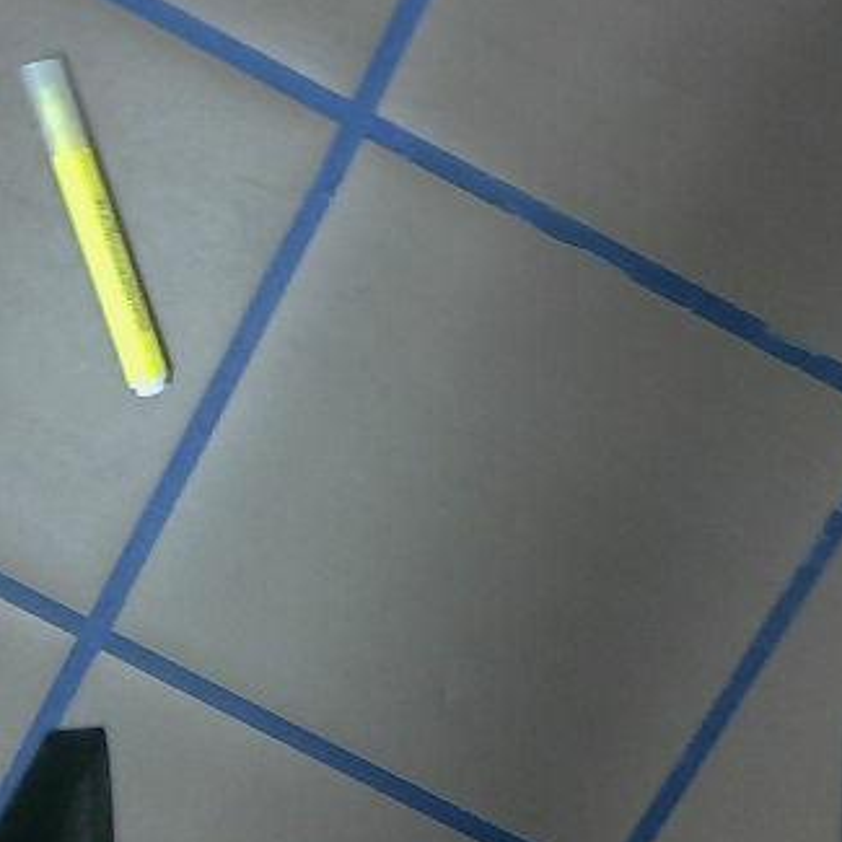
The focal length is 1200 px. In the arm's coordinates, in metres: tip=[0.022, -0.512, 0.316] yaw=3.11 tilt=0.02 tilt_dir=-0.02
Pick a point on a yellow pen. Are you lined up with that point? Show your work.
Yellow pen: pixel (91, 208)
Going straight down, the gripper lands at: (427, 369)
Gap right in the picture ≈ -0.127 m
Gap up in the picture ≈ 0.066 m
Picture right, in the arm's axes = (cos(yaw), sin(yaw)) = (cos(3.11), sin(3.11)) = (-1.000, 0.032)
Picture up, in the arm's axes = (-sin(yaw), cos(yaw)) = (-0.032, -1.000)
Move = gap right * picture right + gap up * picture up = -0.127 * (-1.000, 0.032) + 0.066 * (-0.032, -1.000) = (0.125, -0.070) m
Target = tip + move = (0.022, -0.512) + (0.125, -0.070) = (0.147, -0.582) m
Length of the move = sqrt(0.125^2 + (-0.070)^2) = 0.143 m
Lined up (within 0.02 m)? 0.143 >= 0.02, so no
